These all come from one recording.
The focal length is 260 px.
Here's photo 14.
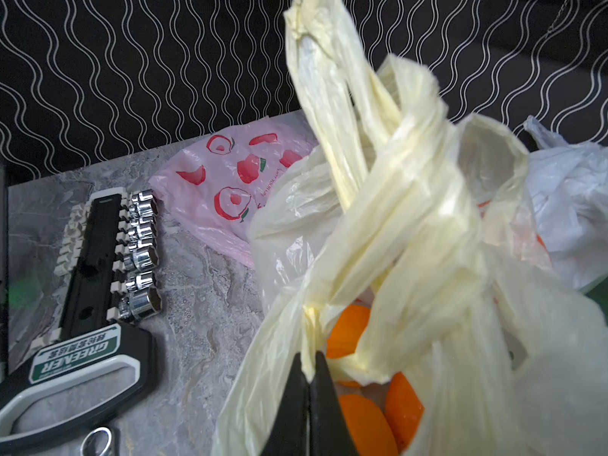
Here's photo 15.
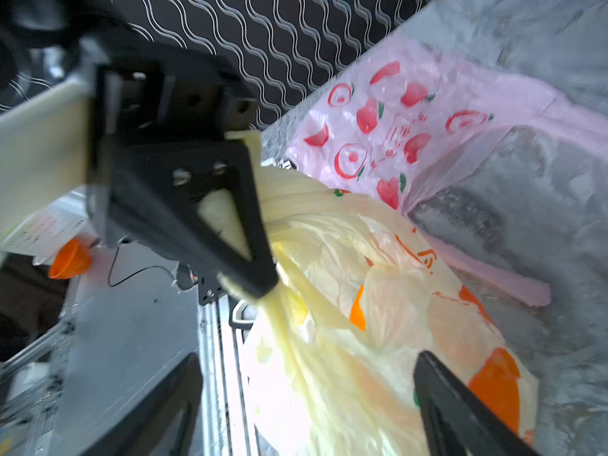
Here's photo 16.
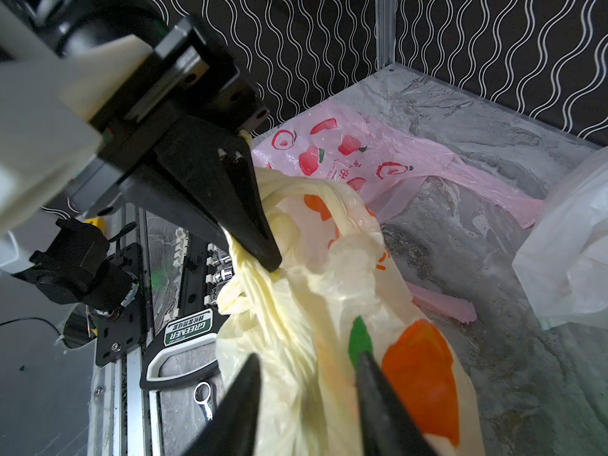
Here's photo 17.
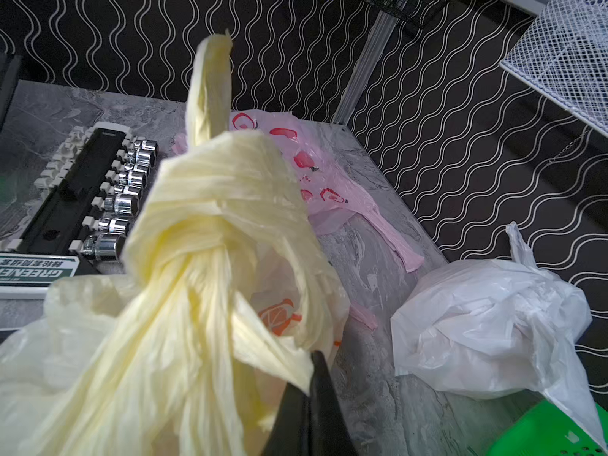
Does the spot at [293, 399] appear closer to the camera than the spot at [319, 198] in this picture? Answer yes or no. Yes
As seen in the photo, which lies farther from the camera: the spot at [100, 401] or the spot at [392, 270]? The spot at [392, 270]
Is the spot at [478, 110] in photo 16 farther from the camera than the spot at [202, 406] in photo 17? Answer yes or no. Yes
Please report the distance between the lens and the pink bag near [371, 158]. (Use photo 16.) 0.465 m
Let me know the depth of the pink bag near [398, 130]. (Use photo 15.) 0.416 m
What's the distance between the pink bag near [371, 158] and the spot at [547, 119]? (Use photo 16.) 0.334 m
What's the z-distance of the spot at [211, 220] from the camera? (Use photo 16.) 0.127 m
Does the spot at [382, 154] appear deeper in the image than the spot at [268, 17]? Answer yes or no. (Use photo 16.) No
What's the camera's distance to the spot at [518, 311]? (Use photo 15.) 0.269 m
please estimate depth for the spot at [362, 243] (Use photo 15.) 0.156 m
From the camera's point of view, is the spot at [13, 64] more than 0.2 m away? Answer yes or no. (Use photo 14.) Yes
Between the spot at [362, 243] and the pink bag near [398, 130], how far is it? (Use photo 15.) 0.329 m
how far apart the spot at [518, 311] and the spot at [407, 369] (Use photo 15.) 0.224 m
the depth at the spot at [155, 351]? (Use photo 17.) 0.075 m
